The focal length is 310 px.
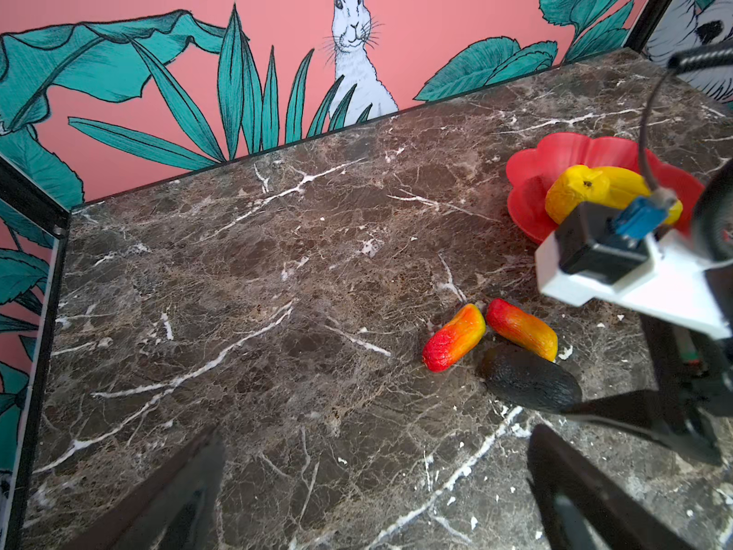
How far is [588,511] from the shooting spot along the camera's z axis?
0.07m

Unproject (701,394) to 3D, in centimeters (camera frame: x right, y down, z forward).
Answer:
(18.0, 6.0, 16.1)

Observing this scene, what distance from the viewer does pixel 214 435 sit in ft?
0.30

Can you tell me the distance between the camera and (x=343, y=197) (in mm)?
478

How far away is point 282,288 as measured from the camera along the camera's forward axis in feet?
1.32

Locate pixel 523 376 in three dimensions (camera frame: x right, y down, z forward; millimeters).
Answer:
(150, 89, 291)

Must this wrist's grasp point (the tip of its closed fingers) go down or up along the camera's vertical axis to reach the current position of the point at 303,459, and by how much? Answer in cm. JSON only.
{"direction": "down", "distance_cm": 11.9}

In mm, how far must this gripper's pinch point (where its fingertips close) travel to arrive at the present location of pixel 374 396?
247

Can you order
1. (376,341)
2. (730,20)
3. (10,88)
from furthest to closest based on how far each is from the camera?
(730,20) > (10,88) > (376,341)

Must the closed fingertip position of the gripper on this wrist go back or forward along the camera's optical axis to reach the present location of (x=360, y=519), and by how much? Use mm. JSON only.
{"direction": "forward", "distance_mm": 187}

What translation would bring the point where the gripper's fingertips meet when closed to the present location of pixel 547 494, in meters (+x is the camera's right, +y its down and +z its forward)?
(0.049, 0.010, -0.008)

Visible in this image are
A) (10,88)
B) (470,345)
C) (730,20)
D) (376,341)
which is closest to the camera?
(470,345)

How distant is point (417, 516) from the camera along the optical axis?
281 millimetres

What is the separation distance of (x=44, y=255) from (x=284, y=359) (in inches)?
17.01

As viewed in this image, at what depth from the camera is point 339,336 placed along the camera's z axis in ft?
1.20

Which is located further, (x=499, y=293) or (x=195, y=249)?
(x=195, y=249)

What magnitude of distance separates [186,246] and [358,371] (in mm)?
300

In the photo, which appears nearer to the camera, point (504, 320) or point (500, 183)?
point (504, 320)

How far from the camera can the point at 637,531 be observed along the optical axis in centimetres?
5.9

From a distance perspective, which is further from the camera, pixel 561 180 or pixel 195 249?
pixel 195 249

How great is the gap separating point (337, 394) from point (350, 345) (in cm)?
5.2

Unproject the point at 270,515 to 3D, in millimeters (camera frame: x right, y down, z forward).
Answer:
(-86, 202, 287)

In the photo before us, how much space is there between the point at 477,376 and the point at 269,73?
0.49m

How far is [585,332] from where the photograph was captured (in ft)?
1.15

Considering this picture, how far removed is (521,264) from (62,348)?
0.57 m

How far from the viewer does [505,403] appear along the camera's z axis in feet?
1.05

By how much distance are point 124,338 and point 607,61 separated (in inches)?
39.36
